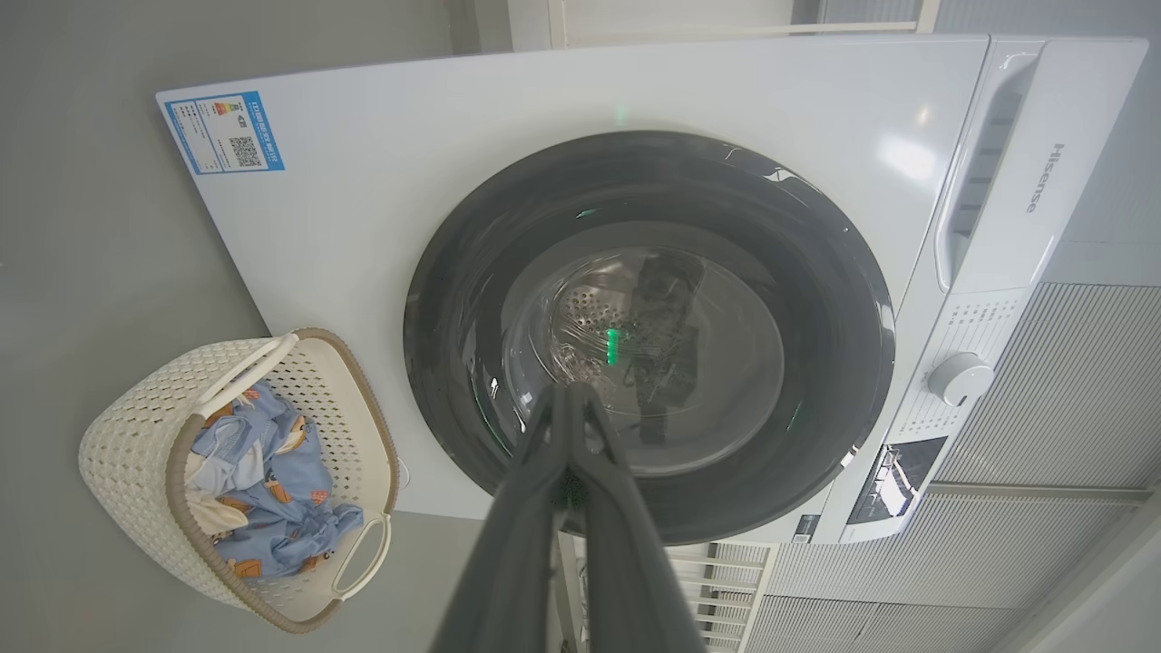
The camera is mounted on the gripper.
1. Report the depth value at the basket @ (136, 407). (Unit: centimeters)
Approximately 34.5cm.
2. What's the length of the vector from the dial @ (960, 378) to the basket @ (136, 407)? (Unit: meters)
Approximately 0.718m.
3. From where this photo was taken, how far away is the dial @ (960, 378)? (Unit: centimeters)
Approximately 41.4cm.
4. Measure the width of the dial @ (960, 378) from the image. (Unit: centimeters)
Approximately 5.2cm.
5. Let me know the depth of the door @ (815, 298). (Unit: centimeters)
Approximately 37.9cm.
